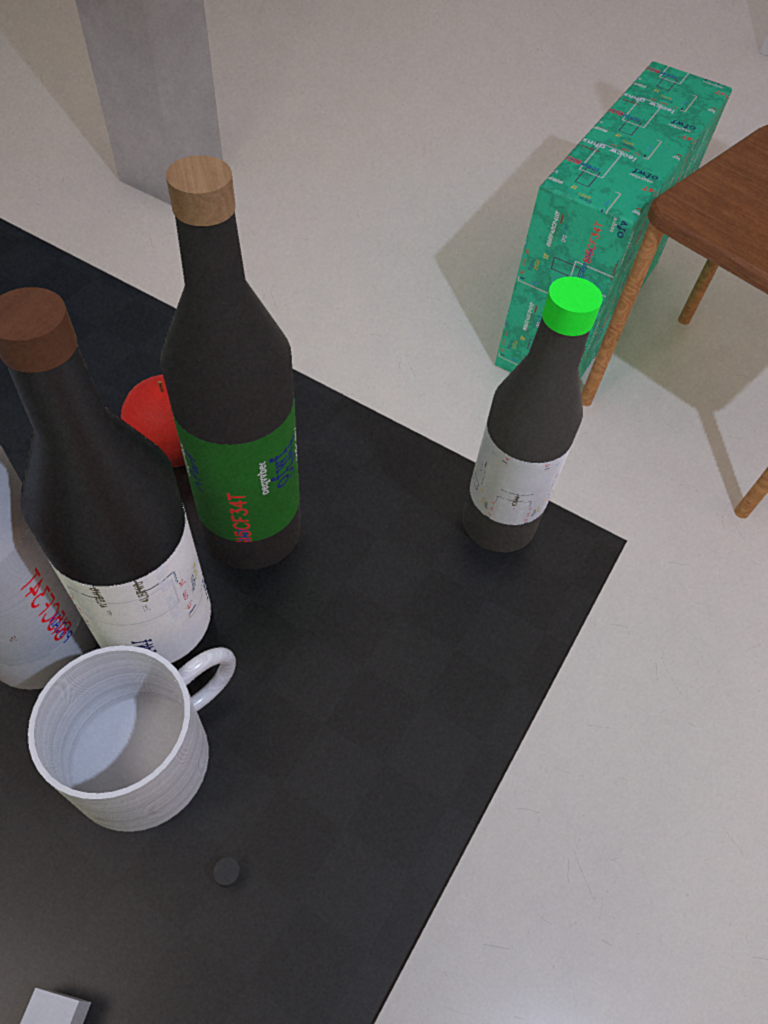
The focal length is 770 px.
the bottle at (229, 380)/the mug at (126, 733) farther from lens = The mug.
the surface at (92, 644) depth from viewpoint = 53.3 centimeters.
depth of the surface at (232, 883) = 45.1 centimeters.
farther one between the surface at (746, 318) and the surface at (30, 1018) = The surface at (746, 318).
the surface at (672, 634) depth (from camera) = 132.1 centimeters.
distance the surface at (672, 634) to the mug at (126, 733) = 105.8 centimeters.
